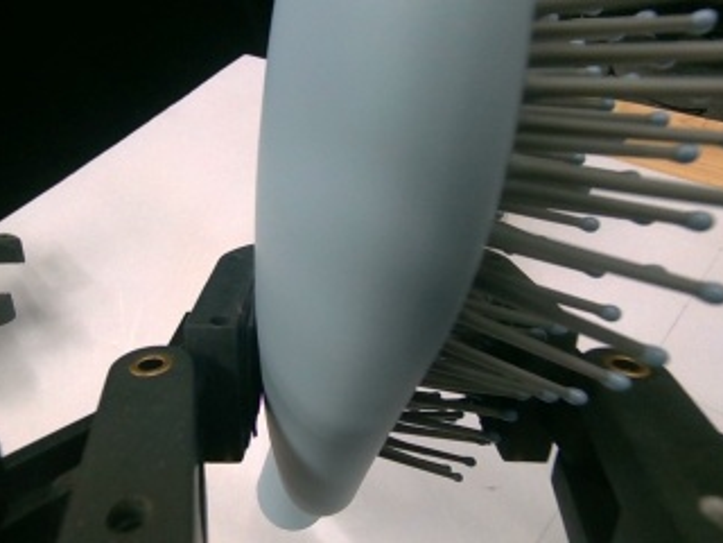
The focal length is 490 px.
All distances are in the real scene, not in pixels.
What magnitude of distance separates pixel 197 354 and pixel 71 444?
0.021 metres

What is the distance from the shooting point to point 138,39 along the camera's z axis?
1042 millimetres

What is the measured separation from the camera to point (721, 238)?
30.8 cm

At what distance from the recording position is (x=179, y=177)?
0.450m

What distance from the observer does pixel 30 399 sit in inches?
12.43

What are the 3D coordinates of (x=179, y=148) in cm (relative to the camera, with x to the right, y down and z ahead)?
(-18.4, -12.5, 48.3)

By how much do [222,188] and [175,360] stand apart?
1.239 feet

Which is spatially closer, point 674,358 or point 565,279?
point 674,358

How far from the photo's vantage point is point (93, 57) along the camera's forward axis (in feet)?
3.180

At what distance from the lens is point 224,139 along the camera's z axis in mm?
478

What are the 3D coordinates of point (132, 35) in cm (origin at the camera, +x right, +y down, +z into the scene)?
(-49.9, -51.4, 102.3)

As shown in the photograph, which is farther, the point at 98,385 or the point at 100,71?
the point at 100,71

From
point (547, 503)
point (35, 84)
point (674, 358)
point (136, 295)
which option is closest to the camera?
point (547, 503)

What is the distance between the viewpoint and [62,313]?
36.3 cm

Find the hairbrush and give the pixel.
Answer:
(373, 227)

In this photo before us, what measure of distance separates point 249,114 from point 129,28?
0.732 metres

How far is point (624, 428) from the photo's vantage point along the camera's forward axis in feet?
0.204

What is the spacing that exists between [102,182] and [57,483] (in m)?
0.476
